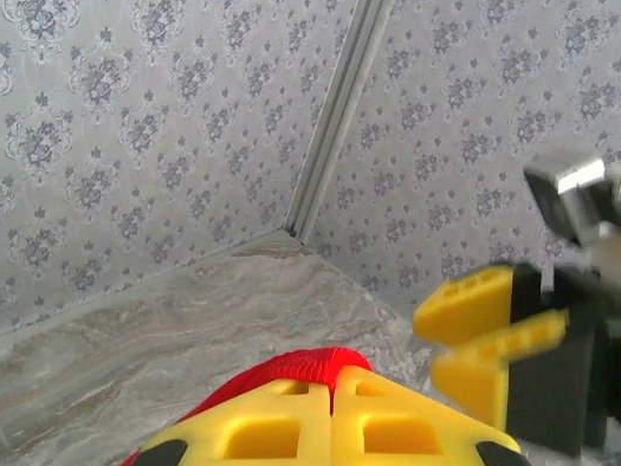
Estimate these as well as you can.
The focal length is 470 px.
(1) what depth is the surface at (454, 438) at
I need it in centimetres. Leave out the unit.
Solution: 6.4
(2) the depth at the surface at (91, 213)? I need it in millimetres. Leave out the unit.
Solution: 559
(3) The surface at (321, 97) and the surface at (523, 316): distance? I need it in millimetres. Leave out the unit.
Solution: 604
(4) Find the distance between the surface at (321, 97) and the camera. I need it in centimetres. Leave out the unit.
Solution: 78.9
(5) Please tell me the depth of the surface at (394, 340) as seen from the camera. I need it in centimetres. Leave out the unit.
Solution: 73.2
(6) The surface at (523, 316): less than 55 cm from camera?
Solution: yes
